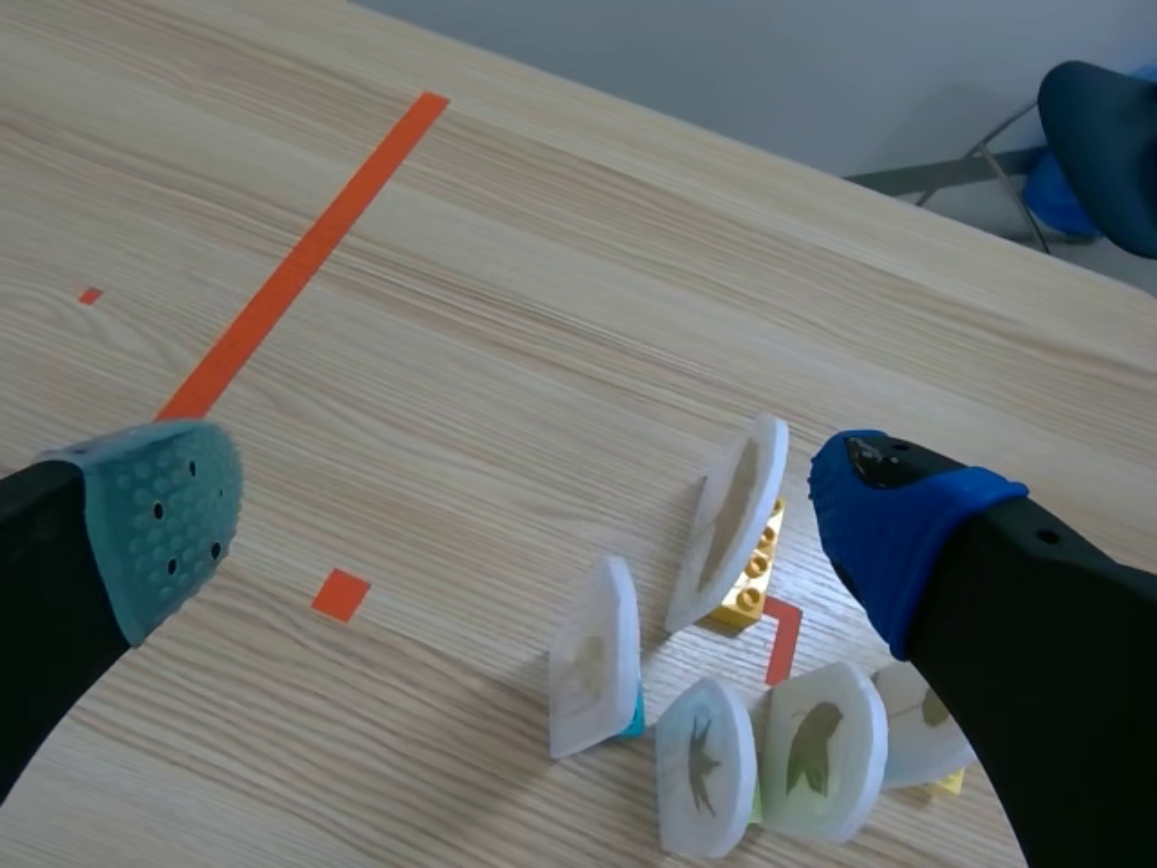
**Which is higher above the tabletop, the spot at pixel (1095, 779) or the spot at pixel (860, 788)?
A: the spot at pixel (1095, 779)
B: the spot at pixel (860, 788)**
A

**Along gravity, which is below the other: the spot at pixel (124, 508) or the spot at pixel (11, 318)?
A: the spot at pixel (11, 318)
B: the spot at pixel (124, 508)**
A

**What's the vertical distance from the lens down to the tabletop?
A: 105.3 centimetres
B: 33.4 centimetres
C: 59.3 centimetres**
B

